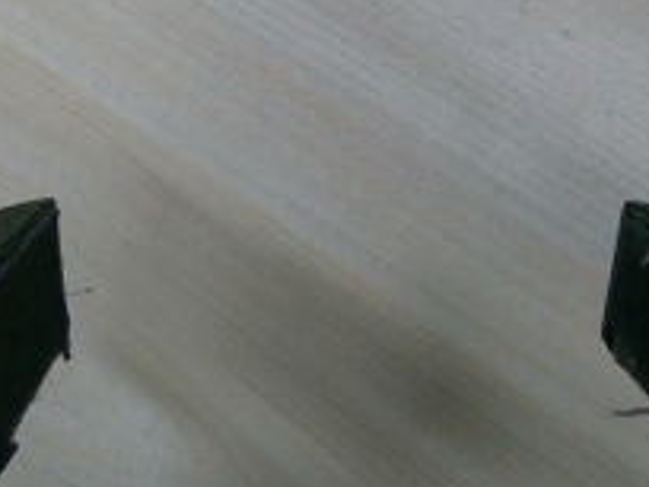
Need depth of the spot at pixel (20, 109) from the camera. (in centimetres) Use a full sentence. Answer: The image puts the spot at pixel (20, 109) at a depth of 13.5 cm.
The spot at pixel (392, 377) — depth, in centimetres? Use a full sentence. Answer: Along the camera's viewing axis, the spot at pixel (392, 377) is 13.2 cm out.
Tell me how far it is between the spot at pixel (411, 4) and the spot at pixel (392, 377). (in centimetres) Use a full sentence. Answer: The real-world distance between the spot at pixel (411, 4) and the spot at pixel (392, 377) is approximately 7.3 cm.
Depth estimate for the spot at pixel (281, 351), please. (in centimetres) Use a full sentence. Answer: The camera is separated from the spot at pixel (281, 351) by 13.2 cm.
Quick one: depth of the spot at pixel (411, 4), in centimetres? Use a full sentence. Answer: The camera's distance to the spot at pixel (411, 4) comes out to 13.8 cm.
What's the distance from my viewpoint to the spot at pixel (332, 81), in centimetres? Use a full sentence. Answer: The z-distance from the camera to the spot at pixel (332, 81) is 13.7 cm.
